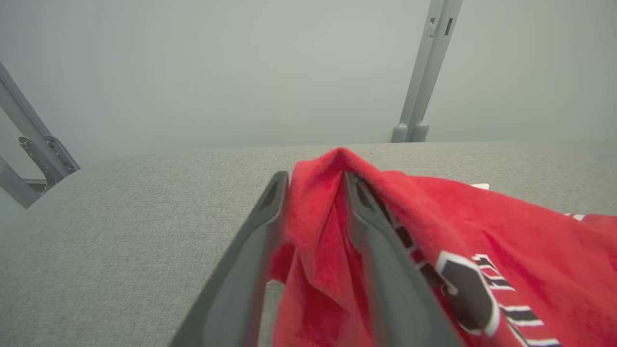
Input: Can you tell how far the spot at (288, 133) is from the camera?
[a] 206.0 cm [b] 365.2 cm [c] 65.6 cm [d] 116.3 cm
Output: [c] 65.6 cm
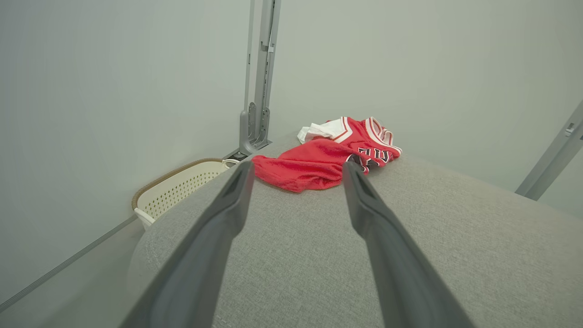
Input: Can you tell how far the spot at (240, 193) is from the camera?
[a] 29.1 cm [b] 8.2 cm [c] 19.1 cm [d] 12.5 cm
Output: [b] 8.2 cm
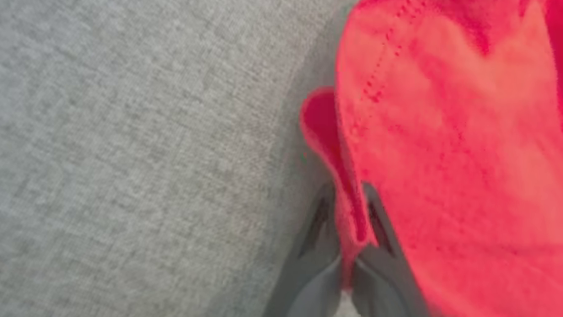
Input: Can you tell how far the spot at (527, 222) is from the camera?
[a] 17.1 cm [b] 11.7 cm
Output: [b] 11.7 cm
